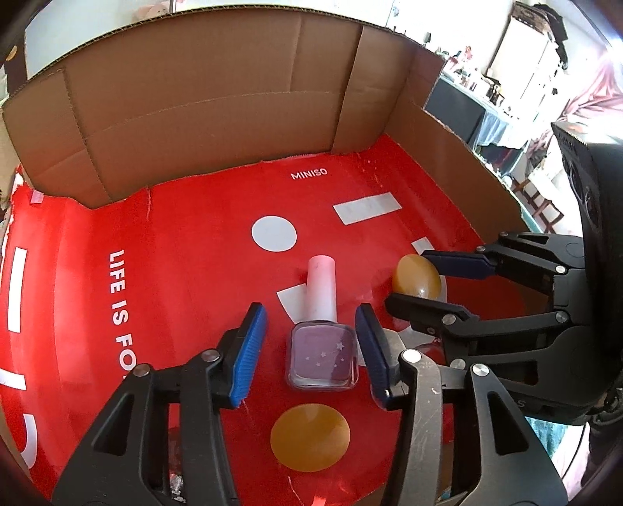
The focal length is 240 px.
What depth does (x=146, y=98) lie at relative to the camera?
10.7 cm

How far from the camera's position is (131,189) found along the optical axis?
15.6 centimetres

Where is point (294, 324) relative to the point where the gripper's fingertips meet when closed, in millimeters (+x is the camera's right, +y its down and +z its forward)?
(-8, 9, 2)

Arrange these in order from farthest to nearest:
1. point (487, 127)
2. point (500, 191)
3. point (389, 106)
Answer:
point (487, 127), point (389, 106), point (500, 191)

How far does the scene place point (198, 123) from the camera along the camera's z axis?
145 millimetres

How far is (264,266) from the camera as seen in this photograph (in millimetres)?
151

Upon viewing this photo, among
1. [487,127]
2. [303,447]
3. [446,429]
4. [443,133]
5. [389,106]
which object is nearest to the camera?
[303,447]

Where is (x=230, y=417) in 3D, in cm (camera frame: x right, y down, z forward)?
(-4.1, 8.7, 9.7)

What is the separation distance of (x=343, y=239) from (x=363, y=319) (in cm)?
8.3

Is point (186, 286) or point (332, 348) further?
point (186, 286)

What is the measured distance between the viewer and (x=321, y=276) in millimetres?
136

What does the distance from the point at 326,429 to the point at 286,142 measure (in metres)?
0.210

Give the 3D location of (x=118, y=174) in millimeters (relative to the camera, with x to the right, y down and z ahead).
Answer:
(-150, -58, 139)

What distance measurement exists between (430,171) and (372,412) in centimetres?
20.5

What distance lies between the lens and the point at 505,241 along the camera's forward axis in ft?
0.426

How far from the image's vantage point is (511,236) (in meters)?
0.129

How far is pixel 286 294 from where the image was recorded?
141mm

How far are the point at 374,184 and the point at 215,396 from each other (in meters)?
0.212

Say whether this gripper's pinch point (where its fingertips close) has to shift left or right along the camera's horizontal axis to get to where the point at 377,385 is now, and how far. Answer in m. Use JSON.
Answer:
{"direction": "right", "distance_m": 0.025}

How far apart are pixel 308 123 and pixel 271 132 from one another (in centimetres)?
3.4

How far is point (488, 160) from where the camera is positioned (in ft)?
4.914

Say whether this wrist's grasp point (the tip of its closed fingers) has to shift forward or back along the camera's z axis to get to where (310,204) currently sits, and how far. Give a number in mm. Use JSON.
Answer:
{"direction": "forward", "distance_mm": 59}

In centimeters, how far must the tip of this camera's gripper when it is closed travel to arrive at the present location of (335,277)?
2.6

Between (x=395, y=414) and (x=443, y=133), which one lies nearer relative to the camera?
(x=395, y=414)

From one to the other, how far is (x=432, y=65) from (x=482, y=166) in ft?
0.330

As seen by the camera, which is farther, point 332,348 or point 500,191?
point 500,191

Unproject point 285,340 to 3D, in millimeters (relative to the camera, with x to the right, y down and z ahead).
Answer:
(-13, 52, 127)
